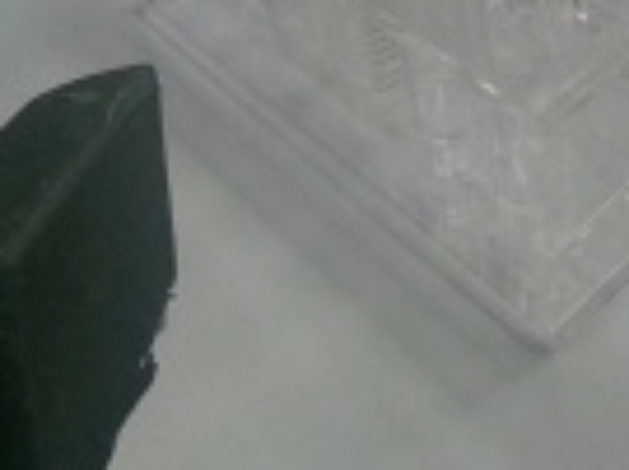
Input: I'm wondering how far the surface at (472, 365) is from the surface at (584, 183).
Output: They're about 4.5cm apart.
Input: Does the gap between the lens and the surface at (584, 183) exceed 28cm? Write 1 for yes and 0 for no.
Output: 0
Input: Looking at this photo, what's the depth of the surface at (62, 393)?
Output: I'd say 7.9cm.
Input: Between the surface at (472, 467) and the surface at (67, 202), which is further from where the shot was taken?
Output: The surface at (472, 467) is the farther one.
Input: Along the viewing direction, how far away is the surface at (626, 109)?
Output: About 19.5cm.
Input: Assess if the surface at (277, 160) is at a larger distance from the camera than the surface at (472, 365). Write 1 for yes and 0 for no.
Output: 1
